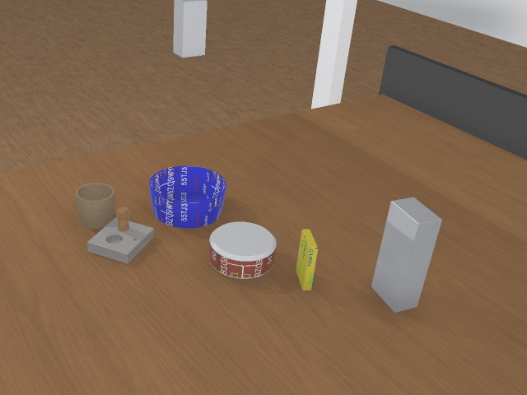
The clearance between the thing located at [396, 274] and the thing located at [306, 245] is 7.9 centimeters.
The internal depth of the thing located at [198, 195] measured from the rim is 3.9 centimeters.
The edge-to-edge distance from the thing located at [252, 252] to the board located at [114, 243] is 8.2 centimeters.
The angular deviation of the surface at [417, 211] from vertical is 90°.
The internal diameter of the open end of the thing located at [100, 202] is 4.5 centimeters.
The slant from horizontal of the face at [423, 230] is 90°.
